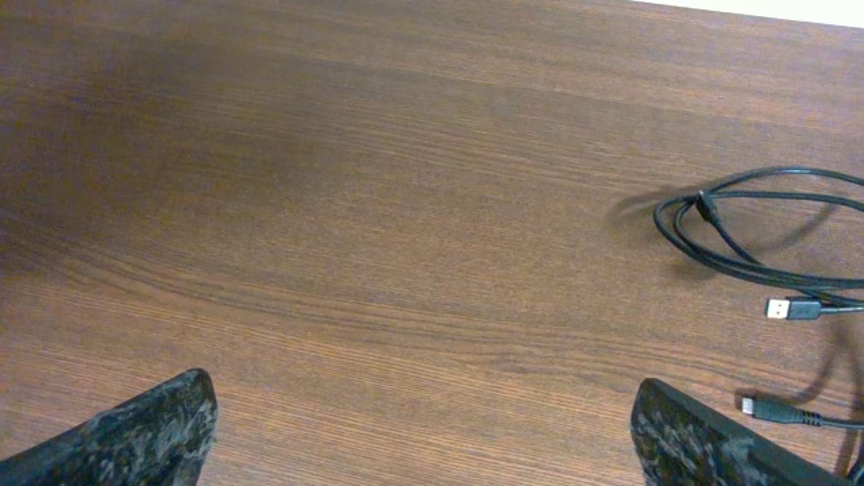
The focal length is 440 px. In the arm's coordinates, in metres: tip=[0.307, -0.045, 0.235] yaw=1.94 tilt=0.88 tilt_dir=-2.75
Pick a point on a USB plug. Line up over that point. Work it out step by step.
USB plug: at (791, 309)
Spot straight below the gripper: (436, 426)
Offset right in the picture ≈ 0.284 m
Offset up in the picture ≈ 0.088 m
Picture right, in the arm's axes = (cos(yaw), sin(yaw)) = (cos(1.94), sin(1.94)) = (-0.361, 0.933)
Picture up, in the arm's axes = (-sin(yaw), cos(yaw)) = (-0.933, -0.361)
Move = offset right × picture right + offset up × picture up = 0.284 × (-0.361, 0.933) + 0.088 × (-0.933, -0.361) = (-0.185, 0.233) m
Target = tip + move = (0.307, -0.045) + (-0.185, 0.233) = (0.122, 0.188) m
Distance to move = √((-0.185)² + 0.233²) = 0.298 m
Lined up before the move (within 0.02 m)? 0.298 ≥ 0.02, so no
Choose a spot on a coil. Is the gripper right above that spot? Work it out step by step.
Coil: at (756, 231)
Spot straight below the gripper: (436, 426)
Offset right in the picture ≈ 0.276 m
Offset up in the picture ≈ 0.157 m
Picture right, in the arm's axes = (cos(yaw), sin(yaw)) = (cos(1.94), sin(1.94)) = (-0.361, 0.933)
Picture up, in the arm's axes = (-sin(yaw), cos(yaw)) = (-0.933, -0.361)
Move = offset right × picture right + offset up × picture up = 0.276 × (-0.361, 0.933) + 0.157 × (-0.933, -0.361) = (-0.246, 0.201) m
Target = tip + move = (0.307, -0.045) + (-0.246, 0.201) = (0.061, 0.156) m
Distance to move = √((-0.246)² + 0.201²) = 0.318 m
Lined up (within 0.02 m)? 0.318 ≥ 0.02, so no
